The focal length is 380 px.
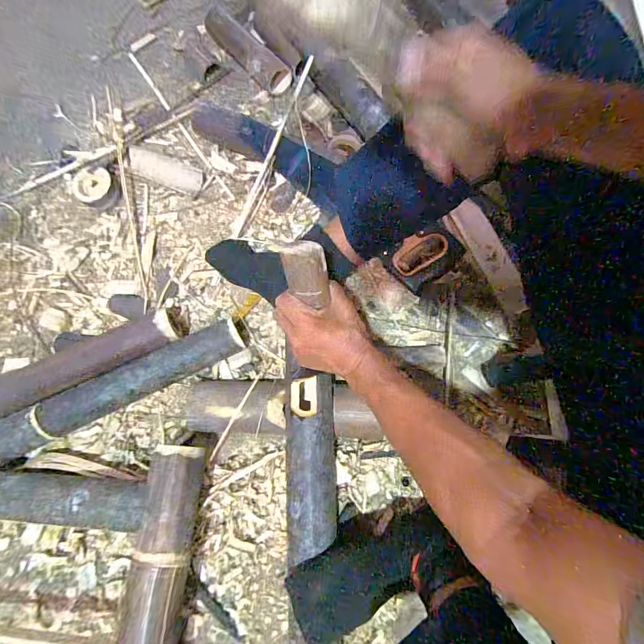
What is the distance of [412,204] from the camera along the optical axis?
0.618 m

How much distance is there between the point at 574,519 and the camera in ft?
0.812

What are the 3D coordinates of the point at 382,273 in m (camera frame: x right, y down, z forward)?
(0.103, -0.083, 0.650)

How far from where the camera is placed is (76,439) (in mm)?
573

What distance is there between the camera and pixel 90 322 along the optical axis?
2.116 ft

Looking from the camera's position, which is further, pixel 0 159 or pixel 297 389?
pixel 0 159

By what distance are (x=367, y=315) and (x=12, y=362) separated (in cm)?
59.4

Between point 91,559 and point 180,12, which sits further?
point 180,12

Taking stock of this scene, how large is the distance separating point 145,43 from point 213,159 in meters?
0.337

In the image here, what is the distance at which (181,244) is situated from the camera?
0.695 meters

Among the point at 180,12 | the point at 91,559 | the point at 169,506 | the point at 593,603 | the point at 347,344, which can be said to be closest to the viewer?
the point at 593,603

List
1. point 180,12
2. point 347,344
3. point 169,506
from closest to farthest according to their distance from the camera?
point 347,344, point 169,506, point 180,12

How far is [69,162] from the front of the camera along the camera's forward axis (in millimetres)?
728

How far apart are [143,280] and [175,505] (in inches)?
15.01

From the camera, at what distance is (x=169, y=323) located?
1.925 ft

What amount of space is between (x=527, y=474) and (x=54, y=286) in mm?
750

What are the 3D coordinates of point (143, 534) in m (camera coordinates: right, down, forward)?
(-0.218, 0.259, 0.464)

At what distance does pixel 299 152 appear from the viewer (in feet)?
2.277

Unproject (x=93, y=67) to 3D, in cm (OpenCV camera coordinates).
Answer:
(-48.0, -53.5, 79.8)

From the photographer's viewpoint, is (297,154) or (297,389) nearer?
(297,389)

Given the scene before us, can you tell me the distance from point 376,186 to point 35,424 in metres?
0.620

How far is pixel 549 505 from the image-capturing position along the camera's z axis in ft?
0.866

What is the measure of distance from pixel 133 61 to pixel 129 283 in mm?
507
